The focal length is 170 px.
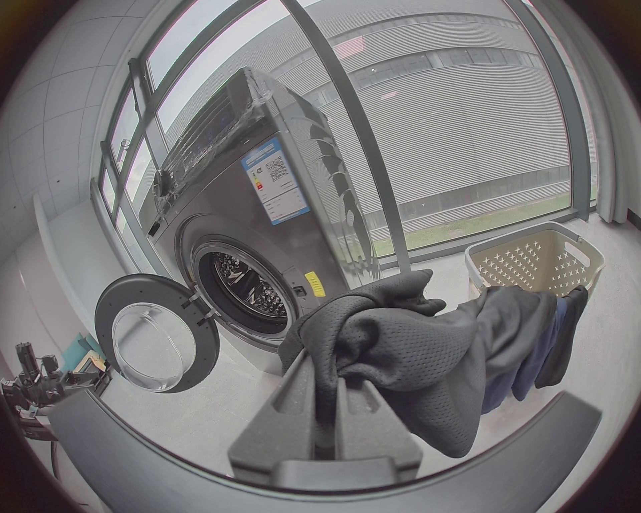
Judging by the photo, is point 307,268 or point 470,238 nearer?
point 307,268

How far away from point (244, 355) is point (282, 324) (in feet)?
1.171

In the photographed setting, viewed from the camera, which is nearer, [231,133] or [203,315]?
[231,133]

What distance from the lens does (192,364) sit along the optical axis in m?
0.457

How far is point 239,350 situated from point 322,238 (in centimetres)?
68.0

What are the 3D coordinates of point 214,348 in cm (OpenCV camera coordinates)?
(-37.1, 32.3, 50.5)

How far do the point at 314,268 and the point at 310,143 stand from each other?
22.2 centimetres

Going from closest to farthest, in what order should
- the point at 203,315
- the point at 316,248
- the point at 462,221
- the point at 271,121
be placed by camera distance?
the point at 271,121
the point at 316,248
the point at 203,315
the point at 462,221

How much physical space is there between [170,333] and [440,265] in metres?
1.239

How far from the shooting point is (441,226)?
91.7 centimetres

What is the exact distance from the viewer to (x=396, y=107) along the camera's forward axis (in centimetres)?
66.9

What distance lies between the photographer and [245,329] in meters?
0.507

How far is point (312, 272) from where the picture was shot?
291 mm

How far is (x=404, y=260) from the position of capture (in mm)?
924

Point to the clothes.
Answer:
(400, 347)

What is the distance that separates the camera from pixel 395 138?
0.759m

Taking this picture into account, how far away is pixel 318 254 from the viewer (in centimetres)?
27.1

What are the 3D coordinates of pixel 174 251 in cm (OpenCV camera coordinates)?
(-42.4, -1.4, 41.1)
